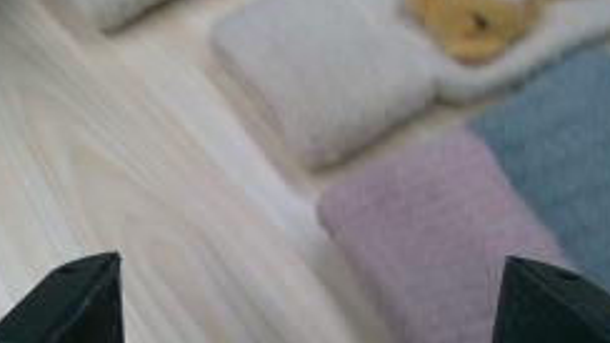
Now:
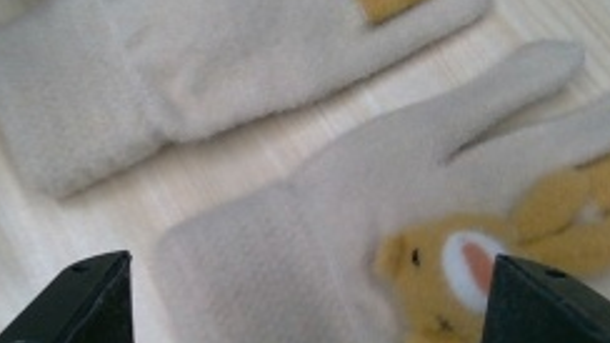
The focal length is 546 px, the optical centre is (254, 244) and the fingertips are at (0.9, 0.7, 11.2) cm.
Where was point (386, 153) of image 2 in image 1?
out of view
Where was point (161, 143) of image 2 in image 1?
out of view
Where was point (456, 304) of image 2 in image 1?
out of view
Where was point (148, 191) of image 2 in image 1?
[190, 17]
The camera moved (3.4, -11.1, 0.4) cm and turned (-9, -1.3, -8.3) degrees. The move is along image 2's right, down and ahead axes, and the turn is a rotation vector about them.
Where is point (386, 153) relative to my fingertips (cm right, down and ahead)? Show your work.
Same point in image 1: out of view, so can't triangulate
Depth ~ 19.2 cm
Right of the camera = (x - centre x) * depth / focal length = (386 - 254) * 19.2 / 546 = 4.6 cm
Down from the camera = (y - centre y) * depth / focal length = (153 - 244) * 19.2 / 546 = -3.2 cm
Offset = (right, down, depth) - fingertips = (4.6, -3.2, 19.2) - (0.9, 0.7, 11.2) = (3.7, -3.9, 8.0) cm
If I closed now, would that point be between the fingertips? no
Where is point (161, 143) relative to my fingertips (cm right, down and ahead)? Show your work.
Same point in image 1: out of view, so can't triangulate
Depth ~ 19.7 cm
Right of the camera = (x - centre x) * depth / focal length = (161 - 254) * 19.7 / 546 = -3.4 cm
Down from the camera = (y - centre y) * depth / focal length = (143 - 244) * 19.7 / 546 = -3.6 cm
Offset = (right, down, depth) - fingertips = (-3.4, -3.6, 19.7) - (0.9, 0.7, 11.2) = (-4.3, -4.3, 8.5) cm
If I closed now, would that point be between the fingertips? no
